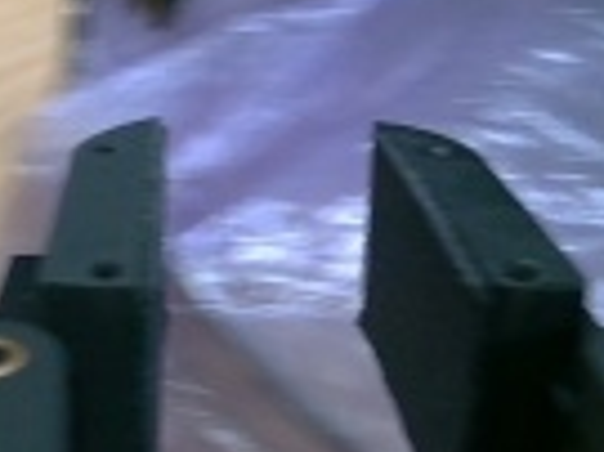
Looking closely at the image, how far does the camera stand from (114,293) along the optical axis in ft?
0.24

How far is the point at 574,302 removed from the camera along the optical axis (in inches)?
3.09

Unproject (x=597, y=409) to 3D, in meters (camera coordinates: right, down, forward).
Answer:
(0.020, 0.013, 0.072)

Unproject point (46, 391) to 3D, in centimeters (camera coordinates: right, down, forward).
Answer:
(-1.7, 1.1, 6.5)

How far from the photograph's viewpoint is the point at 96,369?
7.5 cm

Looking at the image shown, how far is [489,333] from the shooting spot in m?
0.08

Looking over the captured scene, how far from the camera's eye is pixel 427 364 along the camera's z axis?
0.288ft

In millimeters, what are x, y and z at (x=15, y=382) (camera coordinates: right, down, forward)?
(-20, 11, 66)

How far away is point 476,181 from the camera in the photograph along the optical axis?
0.10m

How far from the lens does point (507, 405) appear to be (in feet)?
0.27

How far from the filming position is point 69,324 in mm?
75

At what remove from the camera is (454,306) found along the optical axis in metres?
0.08
